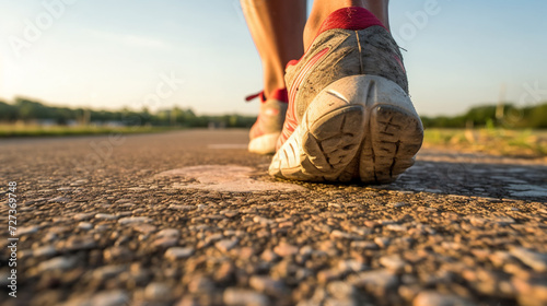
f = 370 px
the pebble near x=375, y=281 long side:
1.7 centimetres
